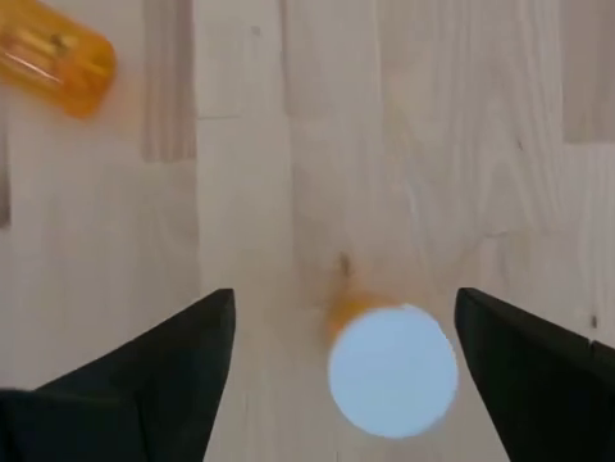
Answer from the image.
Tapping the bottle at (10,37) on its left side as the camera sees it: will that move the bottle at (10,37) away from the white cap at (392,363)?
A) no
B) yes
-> A
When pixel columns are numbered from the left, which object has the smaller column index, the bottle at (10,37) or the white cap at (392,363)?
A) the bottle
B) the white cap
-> A
